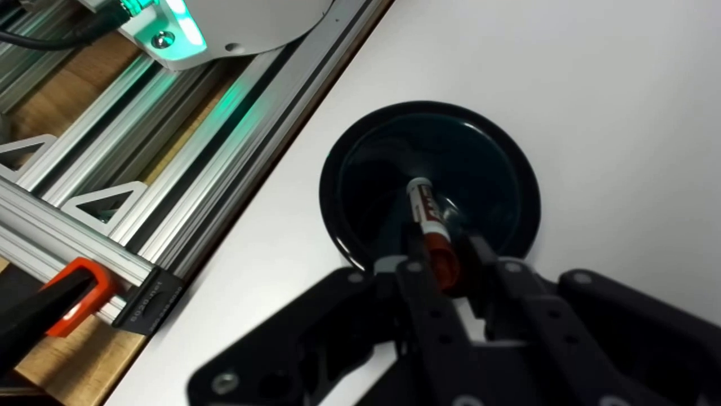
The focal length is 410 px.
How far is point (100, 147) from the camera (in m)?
0.270
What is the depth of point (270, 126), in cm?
28.3
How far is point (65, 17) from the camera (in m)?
0.326
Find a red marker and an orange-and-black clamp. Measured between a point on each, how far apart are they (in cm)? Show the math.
Red marker: at (426, 213), depth ≈ 20.3 cm
Orange-and-black clamp: at (79, 291), depth ≈ 21.9 cm
Difference across the image ≈ 18.6 cm
Depth difference = 21.9 - 20.3 = 1.6 cm
Distance = sqrt(difference across the image^2 + depth difference^2) = sqrt(18.6^2 + 1.6^2) = 18.7 cm
